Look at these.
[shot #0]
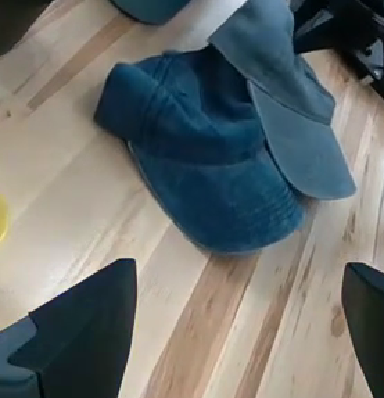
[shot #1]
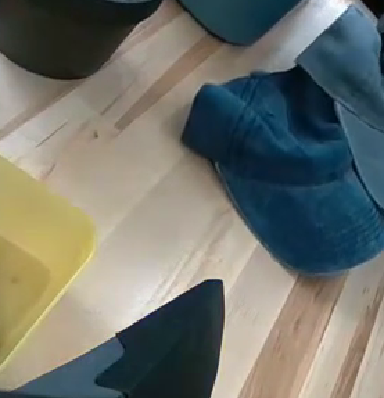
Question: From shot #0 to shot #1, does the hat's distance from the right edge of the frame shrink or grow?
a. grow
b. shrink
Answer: b

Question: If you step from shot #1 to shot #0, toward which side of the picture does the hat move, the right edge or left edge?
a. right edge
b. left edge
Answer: b

